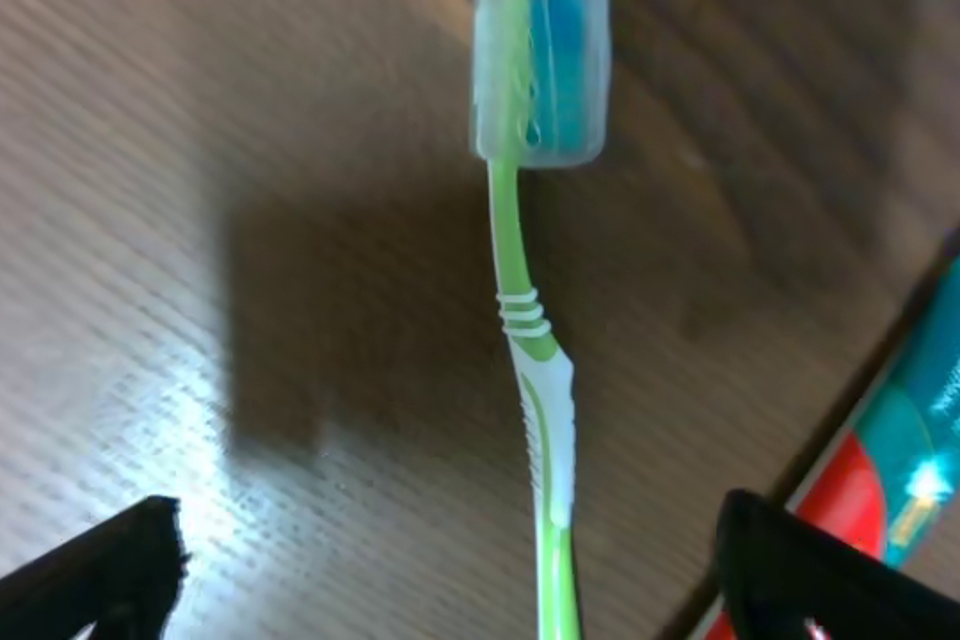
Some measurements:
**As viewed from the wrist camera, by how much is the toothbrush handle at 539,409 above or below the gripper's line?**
0.4 centimeters up

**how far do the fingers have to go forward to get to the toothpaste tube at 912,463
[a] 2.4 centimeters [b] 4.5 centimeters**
a

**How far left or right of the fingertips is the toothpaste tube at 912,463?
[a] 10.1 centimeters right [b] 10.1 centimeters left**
a

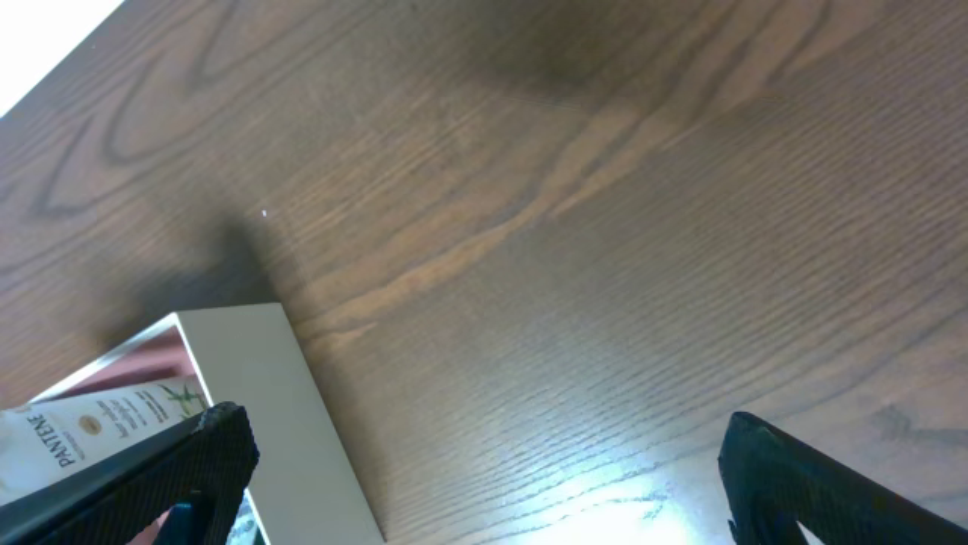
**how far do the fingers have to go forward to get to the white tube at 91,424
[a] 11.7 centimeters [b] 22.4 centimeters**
a

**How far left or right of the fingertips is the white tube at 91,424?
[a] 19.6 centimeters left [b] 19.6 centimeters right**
a

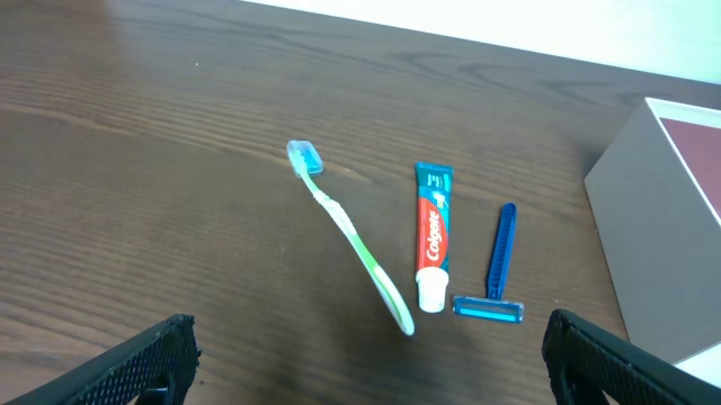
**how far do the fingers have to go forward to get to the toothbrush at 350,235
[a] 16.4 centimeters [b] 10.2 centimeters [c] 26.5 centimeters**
a

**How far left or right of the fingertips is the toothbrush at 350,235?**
0.9 centimeters left

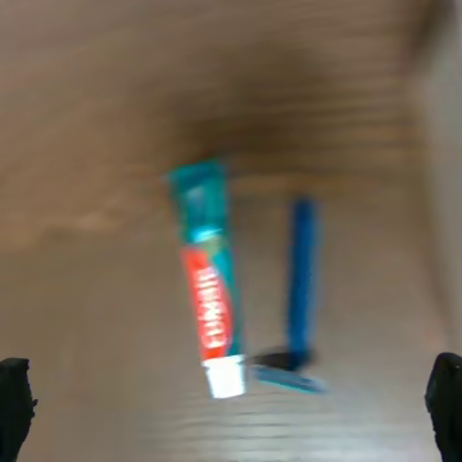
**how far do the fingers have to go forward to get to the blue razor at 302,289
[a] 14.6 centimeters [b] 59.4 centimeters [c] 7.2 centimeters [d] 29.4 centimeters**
a

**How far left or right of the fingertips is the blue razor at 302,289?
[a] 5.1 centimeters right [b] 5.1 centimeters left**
a

